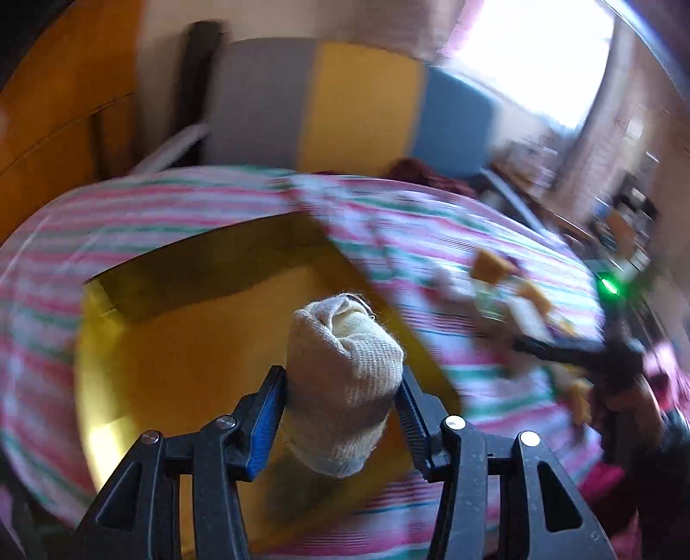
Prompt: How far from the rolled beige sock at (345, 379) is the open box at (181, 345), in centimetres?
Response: 19.9 cm

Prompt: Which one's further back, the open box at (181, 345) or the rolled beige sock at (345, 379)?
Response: the open box

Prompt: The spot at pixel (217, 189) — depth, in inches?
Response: 15.7 in

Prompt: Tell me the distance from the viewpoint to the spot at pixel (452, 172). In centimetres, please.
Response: 91.4 cm

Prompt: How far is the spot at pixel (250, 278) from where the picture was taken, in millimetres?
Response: 289 mm

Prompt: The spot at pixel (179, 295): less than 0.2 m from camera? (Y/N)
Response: N

